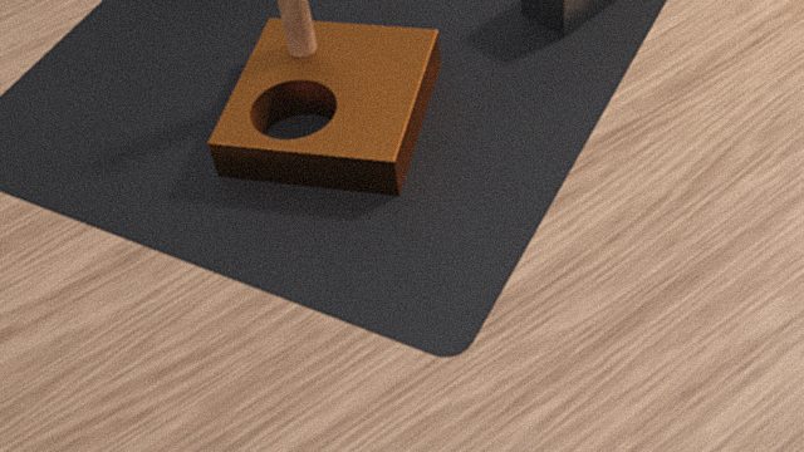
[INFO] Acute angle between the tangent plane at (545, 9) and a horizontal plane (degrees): 90°
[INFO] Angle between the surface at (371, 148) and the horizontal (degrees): 0°
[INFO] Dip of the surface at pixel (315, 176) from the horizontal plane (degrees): 90°
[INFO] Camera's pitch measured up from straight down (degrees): 42°
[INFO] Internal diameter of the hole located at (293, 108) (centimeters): 3.6 cm
